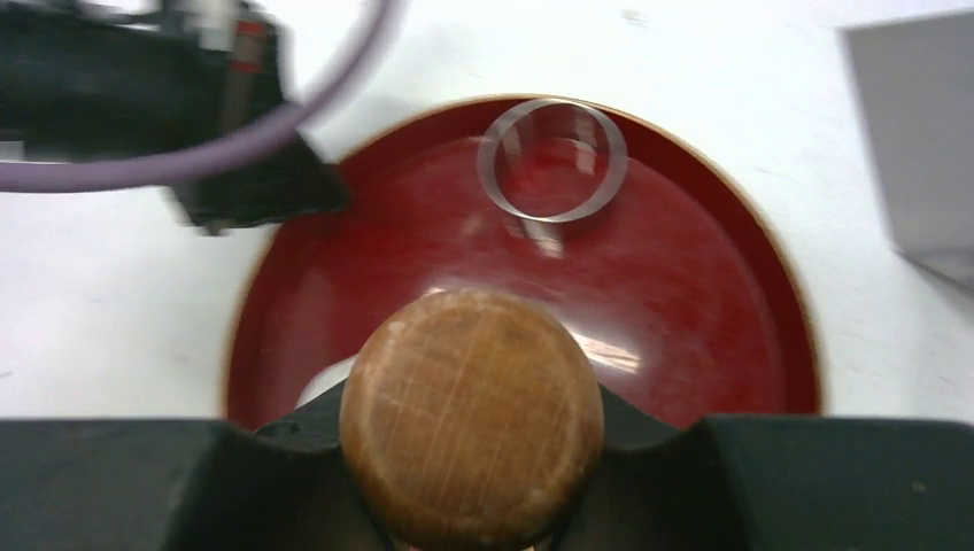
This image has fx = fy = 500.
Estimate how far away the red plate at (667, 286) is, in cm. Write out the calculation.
Physical span ≈ 27.8 cm
Edge pixels: (263, 262), (783, 261)
Apparent span = √((783 − 263)² + (262 − 261)²) = 520 px
Depth = focal length × physical span ÷ apparent span = 500 × 27.8 ÷ 520 = 26.7 cm
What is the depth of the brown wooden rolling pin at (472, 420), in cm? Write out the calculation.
Physical span ≈ 3.8 cm
Edge pixels: (340, 420), (602, 420)
Apparent span = 602 − 340 = 262 px
Depth = focal length × physical span ÷ apparent span = 500 × 3.8 ÷ 262 = 7.3 cm
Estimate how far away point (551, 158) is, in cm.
29.6
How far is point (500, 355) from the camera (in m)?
0.073
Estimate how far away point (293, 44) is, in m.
0.361
